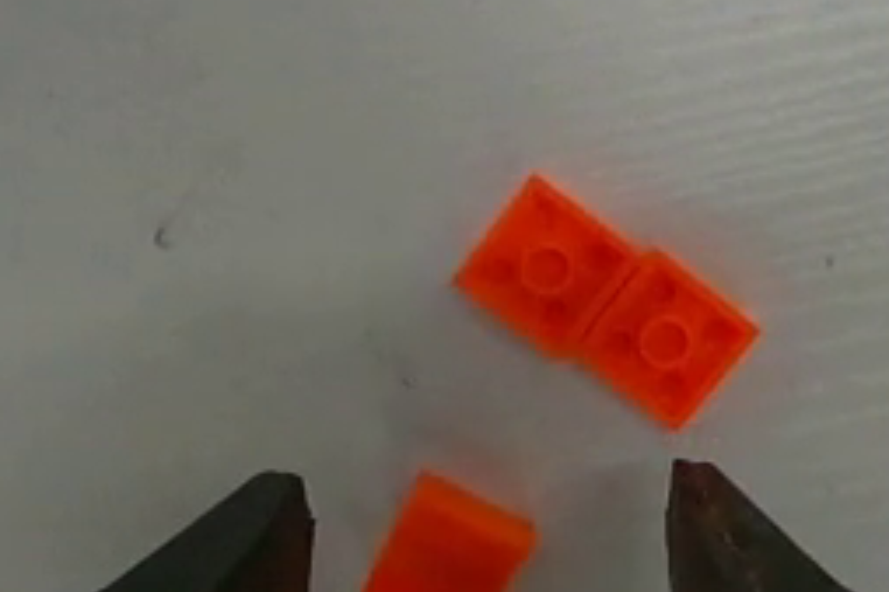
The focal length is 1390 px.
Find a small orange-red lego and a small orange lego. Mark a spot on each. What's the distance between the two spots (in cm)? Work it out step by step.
Small orange-red lego: at (453, 551), depth: about 16.9 cm
Small orange lego: at (547, 264), depth: about 16.3 cm
Offset across the image: about 3.7 cm
Depth offset = 16.9 - 16.3 = 0.6 cm
Total distance = sqrt(offset across the image^2 + depth offset^2) = sqrt(3.7^2 + 0.6^2) = 3.7 cm
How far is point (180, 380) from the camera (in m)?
0.169
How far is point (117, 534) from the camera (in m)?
0.173
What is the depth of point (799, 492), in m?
0.170
